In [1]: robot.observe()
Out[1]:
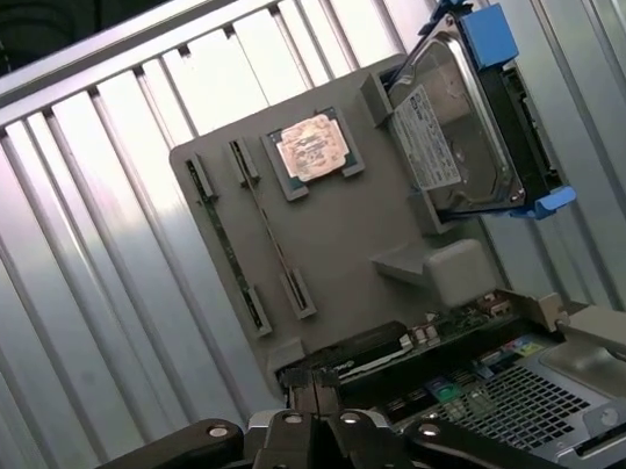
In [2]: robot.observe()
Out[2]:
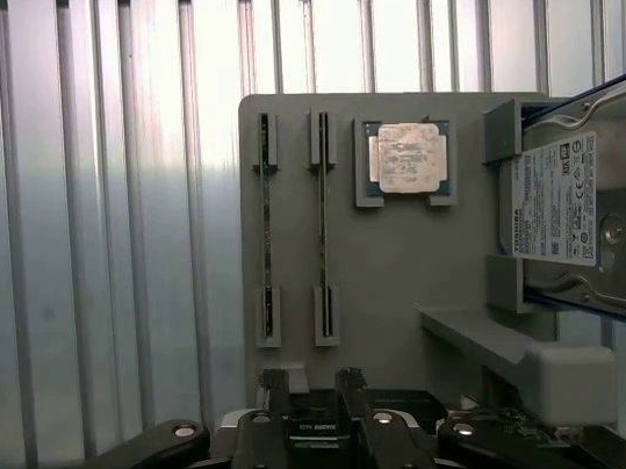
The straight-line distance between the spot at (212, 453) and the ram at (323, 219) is 200 mm.
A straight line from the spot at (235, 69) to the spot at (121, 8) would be 87 mm long.
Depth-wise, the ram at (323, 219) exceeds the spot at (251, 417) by 180 mm.
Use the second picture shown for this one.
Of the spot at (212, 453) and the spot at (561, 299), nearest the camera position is the spot at (212, 453).
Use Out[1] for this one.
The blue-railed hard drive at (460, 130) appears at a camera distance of 247 mm.
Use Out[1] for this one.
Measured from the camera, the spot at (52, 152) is 353 mm away.
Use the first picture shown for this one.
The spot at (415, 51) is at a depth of 268 mm.
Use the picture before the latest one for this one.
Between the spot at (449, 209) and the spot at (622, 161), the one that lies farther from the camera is the spot at (622, 161).
